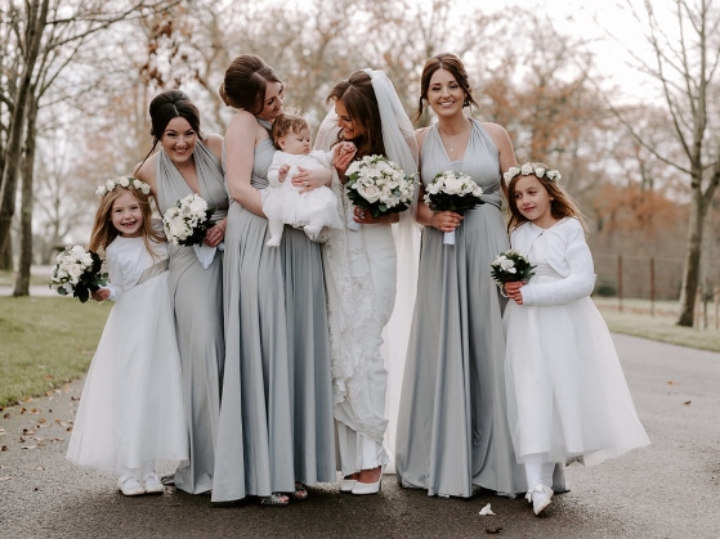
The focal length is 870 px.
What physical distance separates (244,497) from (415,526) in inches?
43.6

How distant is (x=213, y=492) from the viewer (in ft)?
17.4

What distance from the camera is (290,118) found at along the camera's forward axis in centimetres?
556

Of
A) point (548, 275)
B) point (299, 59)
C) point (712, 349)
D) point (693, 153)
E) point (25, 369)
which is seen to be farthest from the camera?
point (299, 59)

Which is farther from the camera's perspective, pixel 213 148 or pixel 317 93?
pixel 317 93

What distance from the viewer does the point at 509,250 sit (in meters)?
5.69

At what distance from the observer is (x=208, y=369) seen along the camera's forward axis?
558 centimetres

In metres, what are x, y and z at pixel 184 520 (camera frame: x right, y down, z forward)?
(-1.02, 1.46, 5.03)

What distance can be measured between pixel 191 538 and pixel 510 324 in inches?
94.3

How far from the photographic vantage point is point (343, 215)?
5.73m

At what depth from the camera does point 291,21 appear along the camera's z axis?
91.2 ft

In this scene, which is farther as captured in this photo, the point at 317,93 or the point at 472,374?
the point at 317,93

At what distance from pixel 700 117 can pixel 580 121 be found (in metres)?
14.5

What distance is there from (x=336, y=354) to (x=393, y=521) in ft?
3.86

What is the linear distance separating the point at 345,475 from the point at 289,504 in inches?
19.0

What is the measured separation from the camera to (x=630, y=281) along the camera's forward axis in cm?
3816

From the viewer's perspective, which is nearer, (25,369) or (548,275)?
(548,275)

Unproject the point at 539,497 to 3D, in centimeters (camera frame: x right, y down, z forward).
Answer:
(106, 135, 512)

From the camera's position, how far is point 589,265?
557cm

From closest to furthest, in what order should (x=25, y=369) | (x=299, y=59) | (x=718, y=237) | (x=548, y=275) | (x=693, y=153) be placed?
(x=548, y=275)
(x=25, y=369)
(x=693, y=153)
(x=299, y=59)
(x=718, y=237)

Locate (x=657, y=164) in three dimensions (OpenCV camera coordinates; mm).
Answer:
(17133, -6082, 49599)

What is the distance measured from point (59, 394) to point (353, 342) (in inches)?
219

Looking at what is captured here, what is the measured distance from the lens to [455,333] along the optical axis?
5.77 metres
